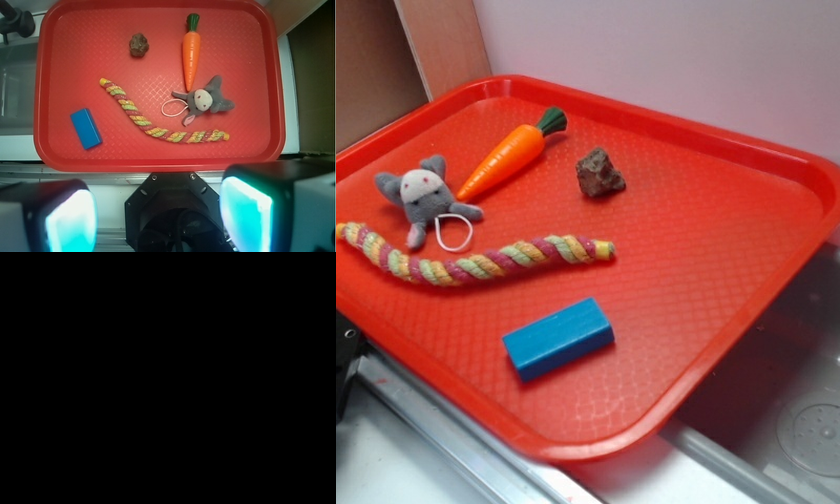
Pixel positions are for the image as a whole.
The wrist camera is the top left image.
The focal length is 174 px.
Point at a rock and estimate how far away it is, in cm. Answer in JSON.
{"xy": [138, 45], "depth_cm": 28.5}
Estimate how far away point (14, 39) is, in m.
0.317
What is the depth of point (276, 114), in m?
0.289
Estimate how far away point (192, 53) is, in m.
0.285
